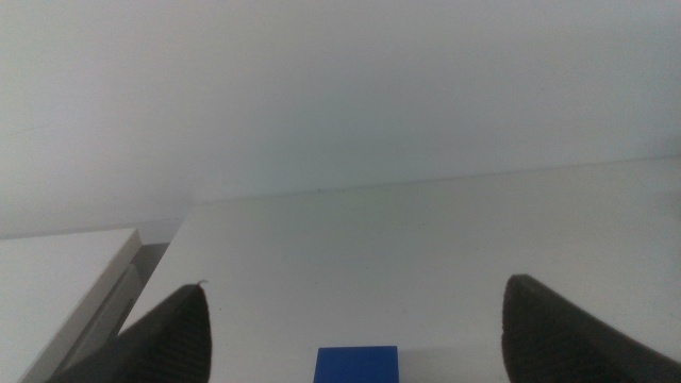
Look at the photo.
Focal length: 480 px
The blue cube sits 7.3 inches from the gripper's fingertips.
